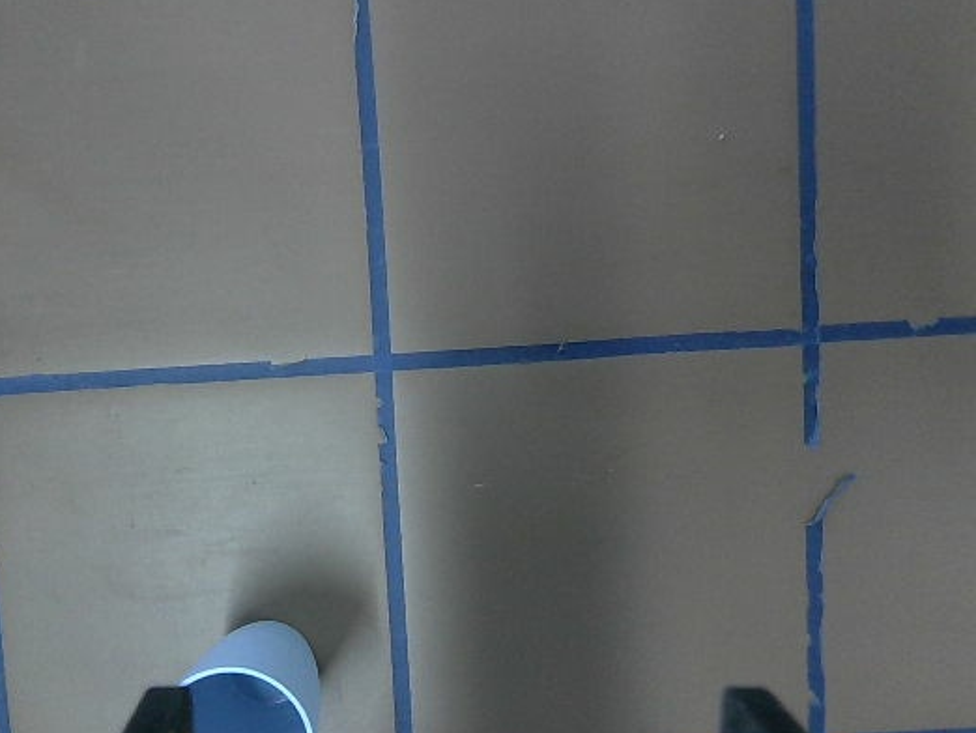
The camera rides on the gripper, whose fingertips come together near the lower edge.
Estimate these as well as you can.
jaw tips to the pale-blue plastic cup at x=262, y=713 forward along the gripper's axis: 32.9 cm
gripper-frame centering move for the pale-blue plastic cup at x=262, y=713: 8.3 cm left; 16.2 cm down
